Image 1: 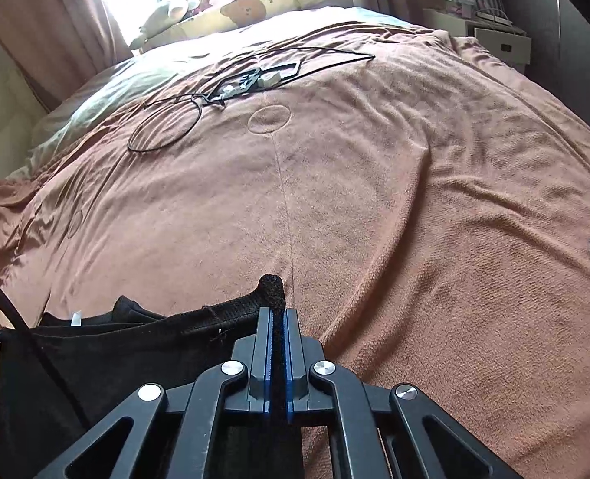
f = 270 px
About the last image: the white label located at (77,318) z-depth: 23.8cm.
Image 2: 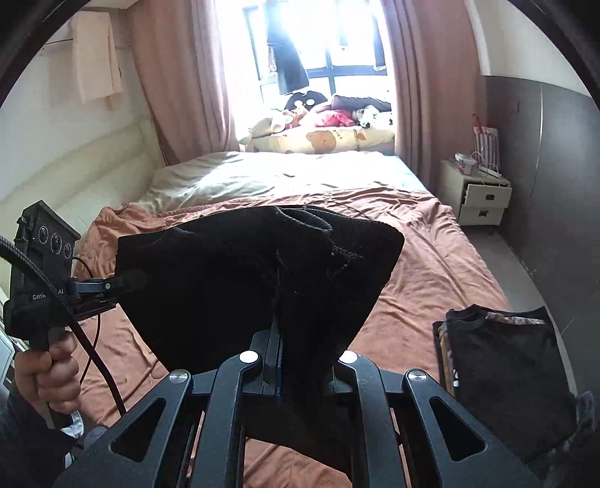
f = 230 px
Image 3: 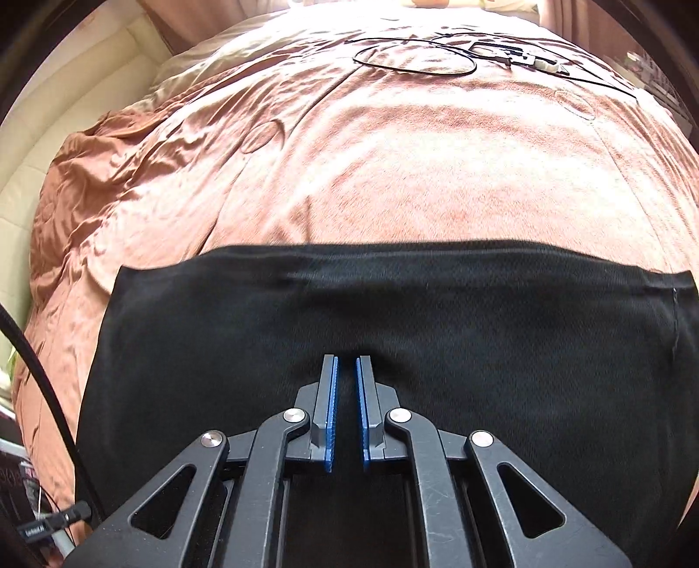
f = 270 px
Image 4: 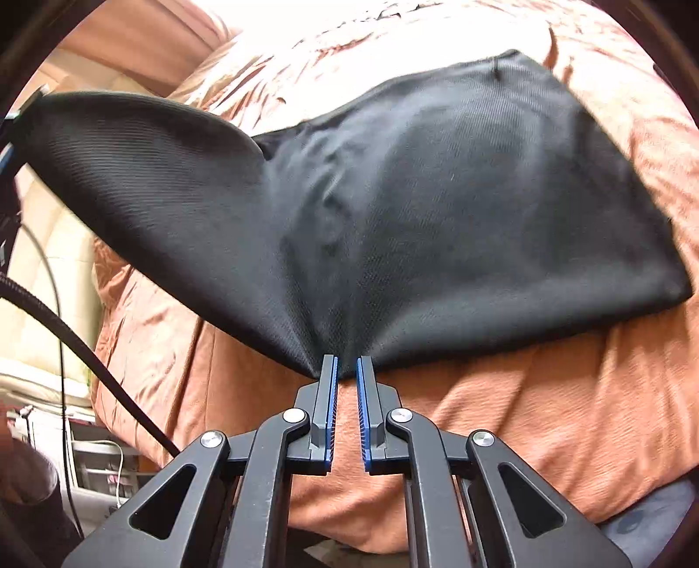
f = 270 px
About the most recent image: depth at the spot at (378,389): 9.0cm.
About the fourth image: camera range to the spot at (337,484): 15.1cm.
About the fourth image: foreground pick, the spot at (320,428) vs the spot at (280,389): The spot at (320,428).
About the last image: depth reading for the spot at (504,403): 11.3cm.
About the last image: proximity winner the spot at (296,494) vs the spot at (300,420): The spot at (300,420).
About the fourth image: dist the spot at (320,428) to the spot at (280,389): 14.8cm.
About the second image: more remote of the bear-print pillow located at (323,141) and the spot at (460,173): The bear-print pillow located at (323,141).
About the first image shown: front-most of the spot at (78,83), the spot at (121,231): The spot at (121,231).
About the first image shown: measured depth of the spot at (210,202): 29.6cm.
